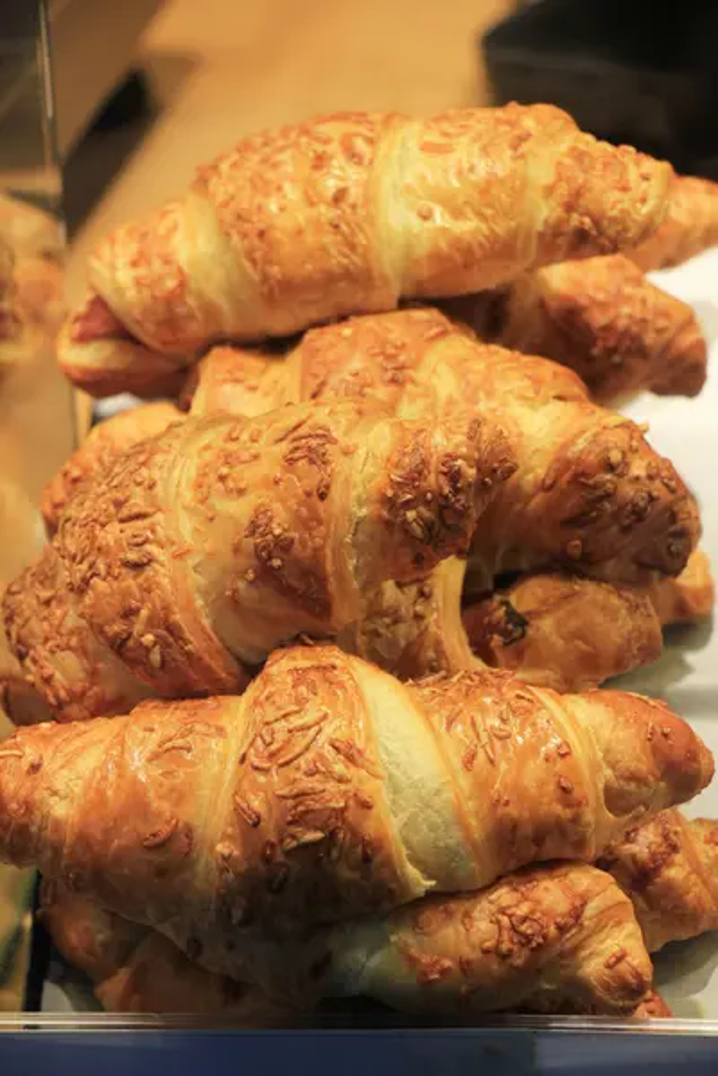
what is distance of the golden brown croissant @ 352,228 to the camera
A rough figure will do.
Roughly 437 mm.

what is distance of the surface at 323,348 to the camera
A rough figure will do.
Roughly 442 mm.

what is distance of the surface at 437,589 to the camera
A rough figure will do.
Roughly 417 mm.

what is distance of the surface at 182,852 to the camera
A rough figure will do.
Roughly 366 mm.

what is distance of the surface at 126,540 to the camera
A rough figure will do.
Roughly 394 mm.

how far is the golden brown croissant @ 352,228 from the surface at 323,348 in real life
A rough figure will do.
roughly 32 mm

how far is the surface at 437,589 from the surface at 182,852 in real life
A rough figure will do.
95 mm or so.

